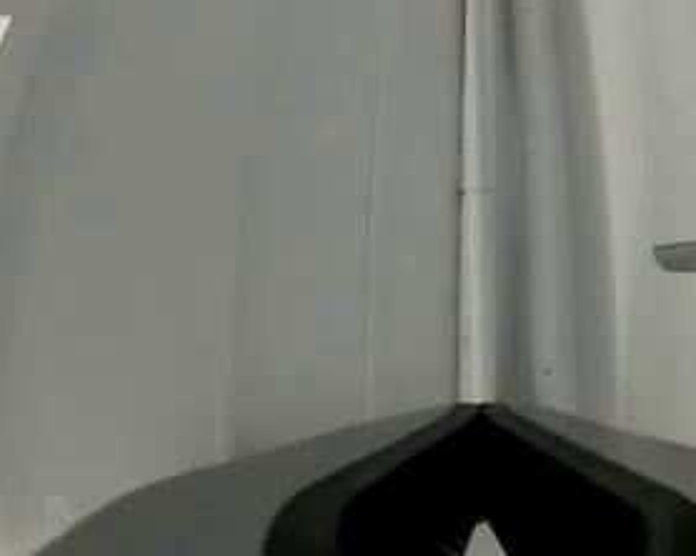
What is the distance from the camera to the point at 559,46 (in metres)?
1.274

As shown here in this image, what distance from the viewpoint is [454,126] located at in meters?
1.051

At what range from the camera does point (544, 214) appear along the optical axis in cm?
104.1

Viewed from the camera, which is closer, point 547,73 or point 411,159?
point 411,159

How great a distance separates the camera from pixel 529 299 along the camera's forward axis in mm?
1030

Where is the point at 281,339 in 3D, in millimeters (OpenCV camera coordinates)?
(-141, 129, 835)

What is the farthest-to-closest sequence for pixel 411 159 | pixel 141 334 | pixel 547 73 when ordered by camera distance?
pixel 547 73 → pixel 411 159 → pixel 141 334

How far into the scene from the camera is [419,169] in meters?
0.993

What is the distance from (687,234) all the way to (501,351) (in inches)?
28.00

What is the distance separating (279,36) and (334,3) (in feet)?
0.700

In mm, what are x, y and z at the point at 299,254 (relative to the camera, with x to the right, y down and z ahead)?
(-108, -51, 862)

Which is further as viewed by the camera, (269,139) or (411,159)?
(411,159)

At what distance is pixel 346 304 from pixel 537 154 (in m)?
0.790

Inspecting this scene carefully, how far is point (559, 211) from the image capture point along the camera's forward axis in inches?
42.76

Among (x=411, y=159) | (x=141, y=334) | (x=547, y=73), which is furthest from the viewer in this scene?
(x=547, y=73)

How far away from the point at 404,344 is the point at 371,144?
0.516 meters

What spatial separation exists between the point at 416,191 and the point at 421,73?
380 millimetres

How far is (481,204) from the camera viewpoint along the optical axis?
3.076 feet

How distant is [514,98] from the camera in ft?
3.701

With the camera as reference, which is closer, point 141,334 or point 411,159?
point 141,334

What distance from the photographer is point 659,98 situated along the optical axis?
905 mm

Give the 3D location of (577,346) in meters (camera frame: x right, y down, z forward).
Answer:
(0.714, 0.245, 1.058)

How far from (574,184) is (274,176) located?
1.053 meters
